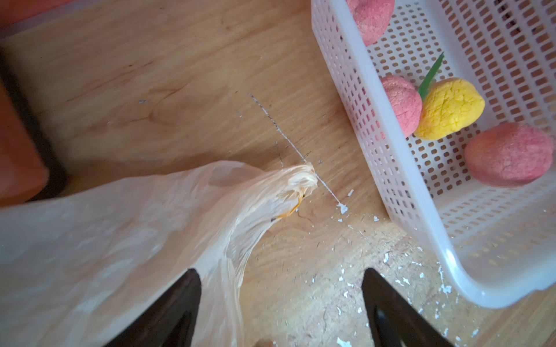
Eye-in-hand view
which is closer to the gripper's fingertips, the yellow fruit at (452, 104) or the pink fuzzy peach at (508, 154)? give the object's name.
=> the yellow fruit
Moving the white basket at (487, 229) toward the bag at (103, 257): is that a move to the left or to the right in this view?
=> left
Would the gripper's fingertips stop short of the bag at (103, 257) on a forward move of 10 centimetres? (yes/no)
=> no
